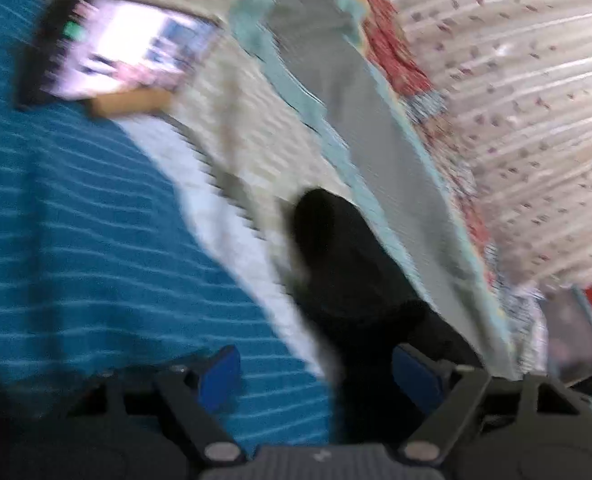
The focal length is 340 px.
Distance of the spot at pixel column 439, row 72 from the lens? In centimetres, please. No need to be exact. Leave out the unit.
111
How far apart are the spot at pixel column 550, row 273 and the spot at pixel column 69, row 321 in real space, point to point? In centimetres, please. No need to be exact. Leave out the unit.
187
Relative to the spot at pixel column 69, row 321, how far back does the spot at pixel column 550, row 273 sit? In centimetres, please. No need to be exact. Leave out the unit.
125
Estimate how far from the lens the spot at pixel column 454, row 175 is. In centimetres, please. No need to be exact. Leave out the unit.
105
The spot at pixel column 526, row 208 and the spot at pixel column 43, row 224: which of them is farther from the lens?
spot at pixel column 526, row 208
